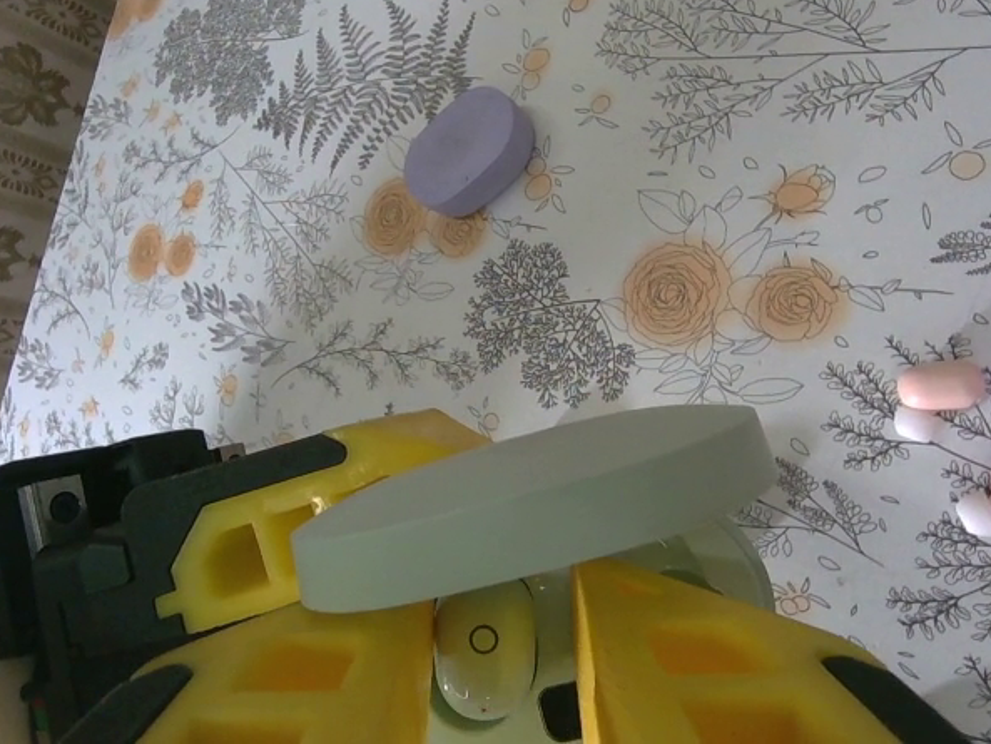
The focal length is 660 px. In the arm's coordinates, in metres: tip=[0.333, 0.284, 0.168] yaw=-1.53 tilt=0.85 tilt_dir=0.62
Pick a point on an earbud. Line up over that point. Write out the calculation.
Earbud: at (482, 659)
Where the gripper would land: (502, 591)
Error right in the picture: about -0.002 m
Error up in the picture: about -0.009 m
Picture right, in the arm's axes = (cos(yaw), sin(yaw)) = (cos(-1.53), sin(-1.53)) = (0.041, -0.999)
Picture up, in the arm's axes = (-sin(yaw), cos(yaw)) = (0.999, 0.041)
Move = error right * picture right + error up * picture up = -0.002 * (0.041, -0.999) + (-0.009) * (0.999, 0.041) = (-0.009, 0.002) m
New position = tip + move = (0.333, 0.284) + (-0.009, 0.002) = (0.324, 0.286) m
Length of the move = sqrt((-0.009)^2 + 0.002^2) = 0.009 m
Lined up before moving (within 0.02 m)? 0.009 < 0.02, so yes
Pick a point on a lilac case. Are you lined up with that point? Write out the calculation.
Lilac case: at (468, 149)
Where the gripper would land: (502, 591)
Error right in the picture: about -0.086 m
Error up in the picture: about 0.156 m
Picture right, in the arm's axes = (cos(yaw), sin(yaw)) = (cos(-1.53), sin(-1.53)) = (0.041, -0.999)
Picture up, in the arm's axes = (-sin(yaw), cos(yaw)) = (0.999, 0.041)
Move = error right * picture right + error up * picture up = -0.086 * (0.041, -0.999) + 0.156 * (0.999, 0.041) = (0.152, 0.092) m
New position = tip + move = (0.333, 0.284) + (0.152, 0.092) = (0.485, 0.376) m
Length of the move = sqrt(0.152^2 + 0.092^2) = 0.178 m
Lined up (within 0.02 m)? 0.178 >= 0.02, so no
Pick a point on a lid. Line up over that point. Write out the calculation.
Lid: at (532, 502)
Where the gripper would land: (502, 591)
Error right in the picture: about 0.020 m
Error up in the picture: about 0.012 m
Picture right, in the arm's axes = (cos(yaw), sin(yaw)) = (cos(-1.53), sin(-1.53)) = (0.041, -0.999)
Picture up, in the arm's axes = (-sin(yaw), cos(yaw)) = (0.999, 0.041)
Move = error right * picture right + error up * picture up = 0.020 * (0.041, -0.999) + 0.012 * (0.999, 0.041) = (0.013, -0.019) m
New position = tip + move = (0.333, 0.284) + (0.013, -0.019) = (0.346, 0.265) m
Length of the move = sqrt(0.013^2 + (-0.019)^2) = 0.023 m
Lined up before moving (within 0.02 m)? 0.023 >= 0.02, so no
